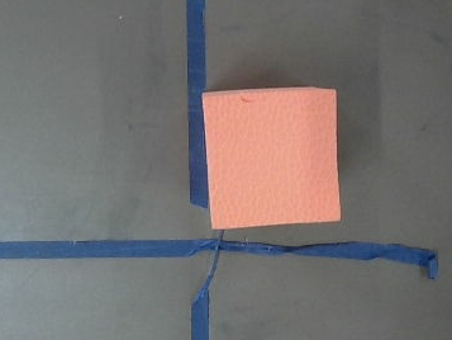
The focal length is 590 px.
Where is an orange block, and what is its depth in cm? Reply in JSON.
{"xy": [271, 138], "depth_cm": 26.0}
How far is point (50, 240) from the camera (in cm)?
32.9
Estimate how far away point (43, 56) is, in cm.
31.3
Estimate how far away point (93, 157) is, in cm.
32.2
